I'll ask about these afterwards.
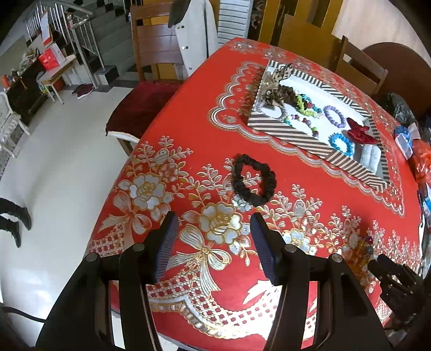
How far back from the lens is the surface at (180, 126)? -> Roughly 25 cm from the viewpoint.
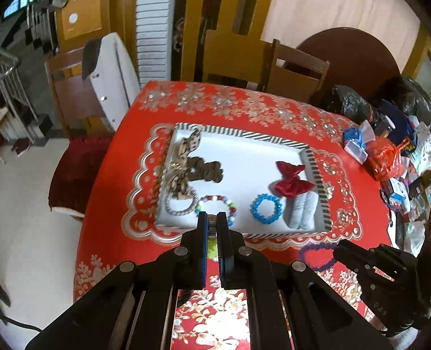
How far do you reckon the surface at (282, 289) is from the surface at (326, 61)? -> Close to 124 cm.
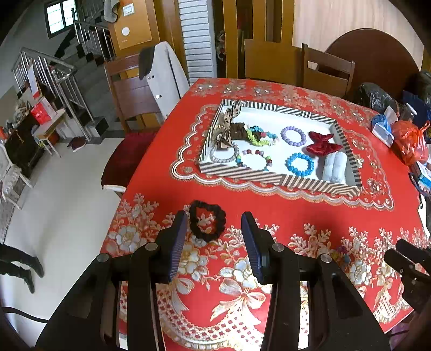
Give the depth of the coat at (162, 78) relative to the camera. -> Looks like 74 cm.
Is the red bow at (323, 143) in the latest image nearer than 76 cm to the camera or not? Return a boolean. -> true
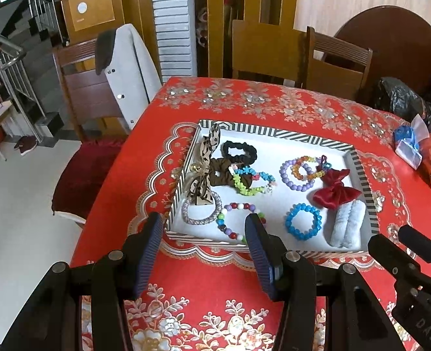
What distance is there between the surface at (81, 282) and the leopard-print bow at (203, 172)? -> Around 26 cm, point to point.
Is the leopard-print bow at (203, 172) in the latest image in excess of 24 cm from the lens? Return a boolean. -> true
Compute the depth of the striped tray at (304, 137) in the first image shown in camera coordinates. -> Around 22 cm.
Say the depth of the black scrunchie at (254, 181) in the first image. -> Looks like 22 cm.
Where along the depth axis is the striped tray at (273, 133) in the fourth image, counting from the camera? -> It's about 37 cm away.
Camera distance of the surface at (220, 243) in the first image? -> It's about 18 cm away.
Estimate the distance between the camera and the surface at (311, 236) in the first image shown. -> The camera is 19 cm from the surface at (311, 236) in the first image shown.
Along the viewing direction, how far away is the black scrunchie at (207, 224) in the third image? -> The black scrunchie at (207, 224) in the third image sits about 25 cm away.
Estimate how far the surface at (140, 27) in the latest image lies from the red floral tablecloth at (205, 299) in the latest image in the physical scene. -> About 112 cm apart.
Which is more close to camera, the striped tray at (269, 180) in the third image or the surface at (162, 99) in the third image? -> The closer one is the striped tray at (269, 180) in the third image.
